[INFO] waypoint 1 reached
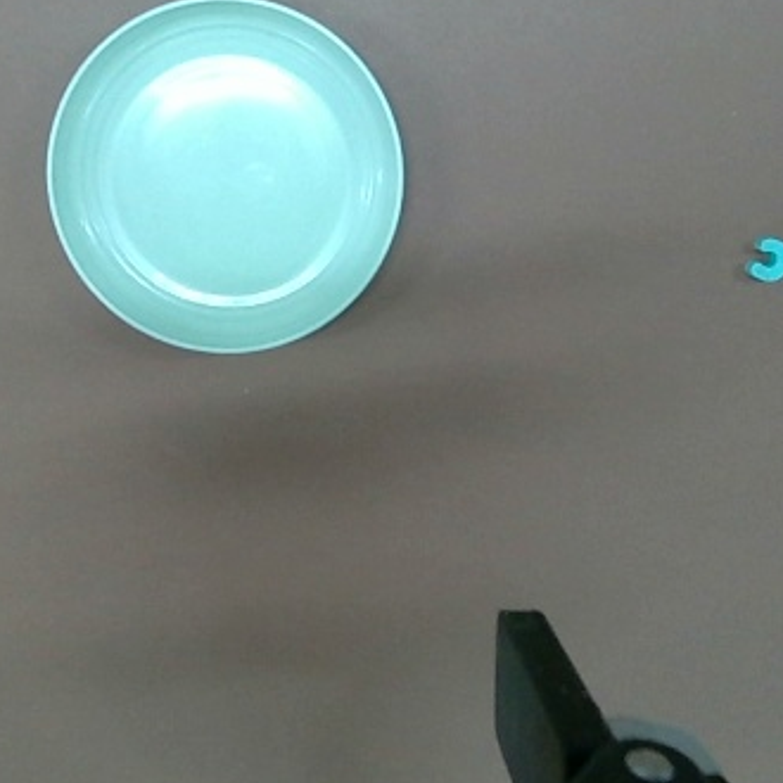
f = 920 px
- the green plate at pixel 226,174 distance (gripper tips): 381 mm
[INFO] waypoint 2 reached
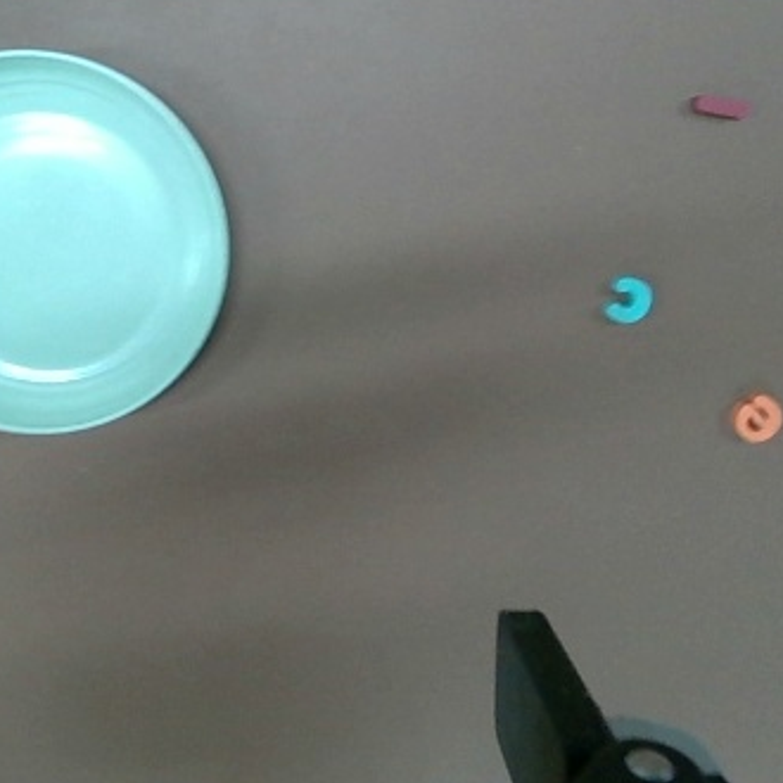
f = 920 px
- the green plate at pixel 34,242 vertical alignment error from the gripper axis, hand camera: 55 mm up
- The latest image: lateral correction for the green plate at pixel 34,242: left
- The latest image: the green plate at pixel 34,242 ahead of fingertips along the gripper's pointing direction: 326 mm
